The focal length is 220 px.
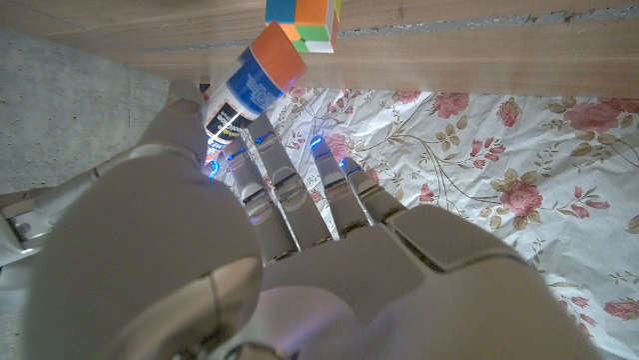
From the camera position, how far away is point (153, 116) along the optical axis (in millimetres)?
703

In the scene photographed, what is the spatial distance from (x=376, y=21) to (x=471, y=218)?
0.383 meters

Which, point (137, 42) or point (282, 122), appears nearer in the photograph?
point (137, 42)

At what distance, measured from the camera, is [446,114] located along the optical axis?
45.7 cm

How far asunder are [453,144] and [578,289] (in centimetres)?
29.1

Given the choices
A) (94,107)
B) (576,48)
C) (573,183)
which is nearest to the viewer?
(576,48)

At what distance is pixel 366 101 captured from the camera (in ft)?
1.735

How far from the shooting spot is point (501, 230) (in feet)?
1.368

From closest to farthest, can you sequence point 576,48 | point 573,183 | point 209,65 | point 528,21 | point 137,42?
point 528,21
point 576,48
point 573,183
point 137,42
point 209,65

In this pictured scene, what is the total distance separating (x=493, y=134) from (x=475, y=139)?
0.095 feet

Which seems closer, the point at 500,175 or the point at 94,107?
the point at 500,175

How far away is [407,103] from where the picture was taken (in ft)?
1.618

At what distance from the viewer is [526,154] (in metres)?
0.400

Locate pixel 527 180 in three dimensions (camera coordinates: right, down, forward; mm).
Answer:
(379, -7, 398)

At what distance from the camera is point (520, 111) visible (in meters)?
0.406

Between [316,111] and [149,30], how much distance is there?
0.360 metres

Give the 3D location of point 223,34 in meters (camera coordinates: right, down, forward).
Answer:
(-0.136, -0.205, 0.332)

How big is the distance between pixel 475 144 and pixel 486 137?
2.1 centimetres

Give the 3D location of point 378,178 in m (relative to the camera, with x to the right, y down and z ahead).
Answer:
(0.152, -0.014, 0.529)

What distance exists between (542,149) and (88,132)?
1.007 m

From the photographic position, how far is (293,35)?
0.184 meters

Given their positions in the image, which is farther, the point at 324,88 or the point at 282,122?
the point at 282,122

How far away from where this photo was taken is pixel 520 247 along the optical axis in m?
0.406
